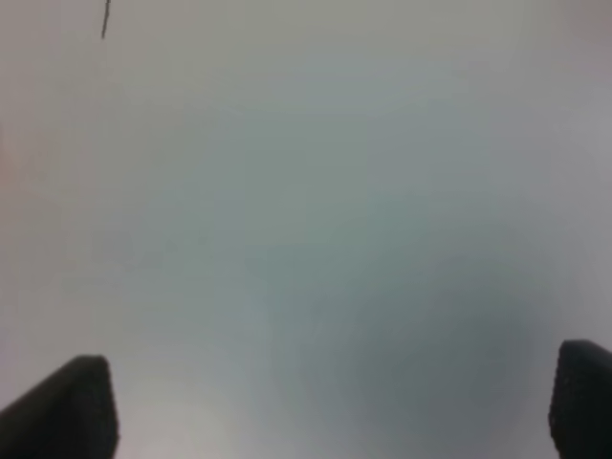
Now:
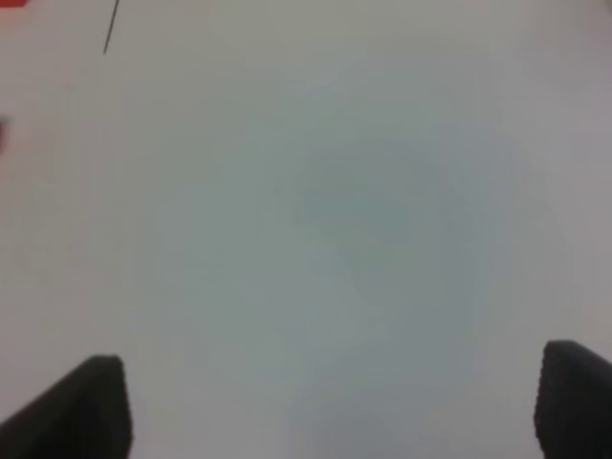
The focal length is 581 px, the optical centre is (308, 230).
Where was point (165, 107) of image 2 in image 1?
[178, 136]
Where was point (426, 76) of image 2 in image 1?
[477, 118]
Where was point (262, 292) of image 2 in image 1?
[275, 394]
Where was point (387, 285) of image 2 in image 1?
[403, 397]
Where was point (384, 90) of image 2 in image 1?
[427, 134]
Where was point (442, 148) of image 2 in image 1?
[481, 225]
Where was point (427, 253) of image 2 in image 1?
[448, 362]
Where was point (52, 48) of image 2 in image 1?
[43, 31]
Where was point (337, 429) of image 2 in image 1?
out of view
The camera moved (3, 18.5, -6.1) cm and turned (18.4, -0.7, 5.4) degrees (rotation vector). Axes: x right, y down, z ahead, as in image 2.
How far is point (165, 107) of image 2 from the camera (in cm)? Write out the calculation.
Match in image 1: (178, 136)
Lens distortion: small
With the camera's turn undone = (178, 136) rotated by (-18.4, 0.7, -5.4) degrees = (186, 336)
Shift in y = 336 - 107 = 229 px
Pixels from centre = 336 - 230 = 106 px
Depth = (focal length × move down - pixels from centre × move ahead) / shift = (581 × 18.5 - 106 × (-6.1)) / 229 = (10748.5 - (-646.6)) / 229 = 11395.1 / 229 = 49.8 cm
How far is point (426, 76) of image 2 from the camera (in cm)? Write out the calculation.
Match in image 1: (477, 118)
Lens distortion: small
With the camera's turn undone = (477, 118) rotated by (-18.4, 0.7, -5.4) degrees = (480, 290)
Shift in y = 290 - 76 = 214 px
Pixels from centre = 290 - 230 = 60 px
Depth = (focal length × move down - pixels from centre × move ahead) / shift = (581 × 18.5 - 60 × (-6.1)) / 214 = (10748.5 - (-366)) / 214 = 11114.5 / 214 = 51.9 cm
